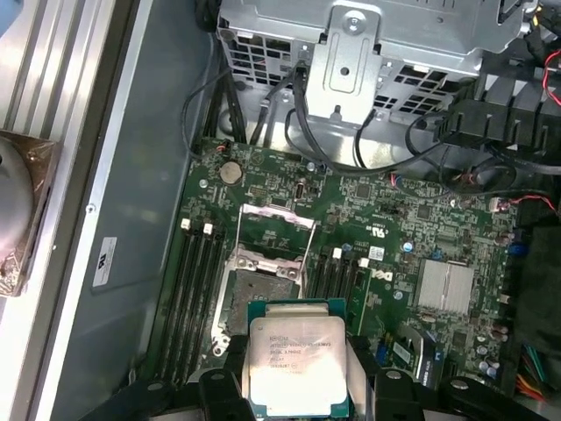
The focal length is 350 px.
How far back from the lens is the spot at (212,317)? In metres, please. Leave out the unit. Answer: 0.315
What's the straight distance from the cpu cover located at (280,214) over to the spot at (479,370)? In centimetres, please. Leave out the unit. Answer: 22.6
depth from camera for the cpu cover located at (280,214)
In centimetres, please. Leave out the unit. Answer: 32.1
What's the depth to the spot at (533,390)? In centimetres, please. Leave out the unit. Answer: 27.2
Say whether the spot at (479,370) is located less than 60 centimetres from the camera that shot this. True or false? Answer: true
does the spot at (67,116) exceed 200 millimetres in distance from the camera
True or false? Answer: true
